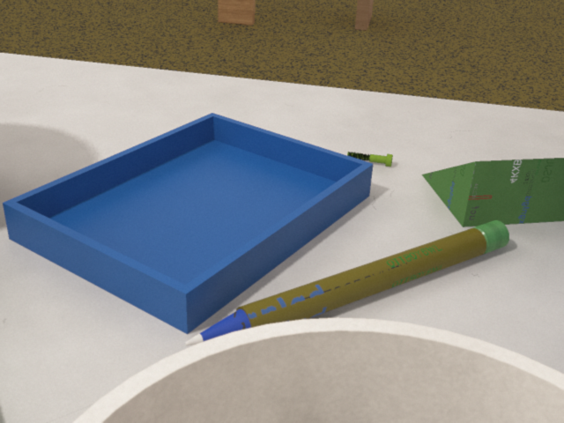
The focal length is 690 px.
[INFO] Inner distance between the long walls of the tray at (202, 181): 85 millimeters
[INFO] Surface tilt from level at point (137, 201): 0°
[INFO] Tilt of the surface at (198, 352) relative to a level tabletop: 0°
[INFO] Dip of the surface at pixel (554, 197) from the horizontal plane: 90°
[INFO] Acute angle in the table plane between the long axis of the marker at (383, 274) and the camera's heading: 57°
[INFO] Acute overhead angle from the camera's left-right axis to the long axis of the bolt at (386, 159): 13°
